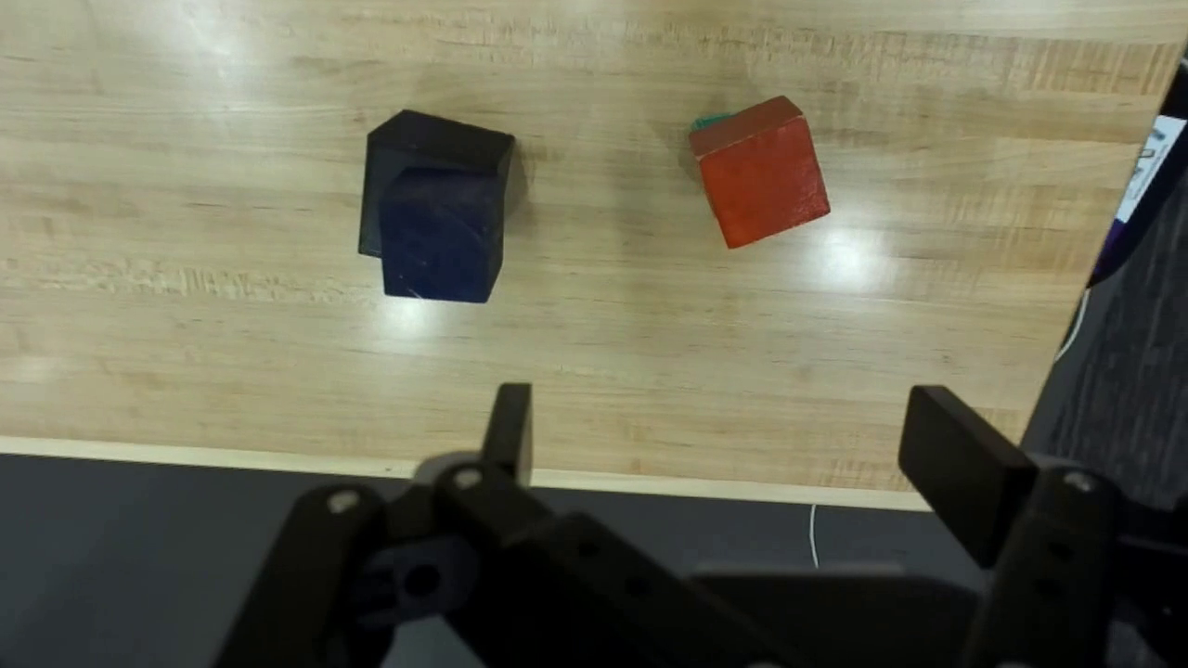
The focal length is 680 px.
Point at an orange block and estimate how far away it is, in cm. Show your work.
Location: (766, 182)
Endpoints: (705, 192), (814, 151)
Apparent span = sqrt((814 - 705)**2 + (192 - 151)**2) = 116 px
Physical span ~ 5.1 cm
Depth = focal length * physical span / apparent span = 680 * 5.1 / 116 = 29.9 cm
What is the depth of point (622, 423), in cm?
49.2
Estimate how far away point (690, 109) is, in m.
0.389
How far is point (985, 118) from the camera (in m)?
0.388
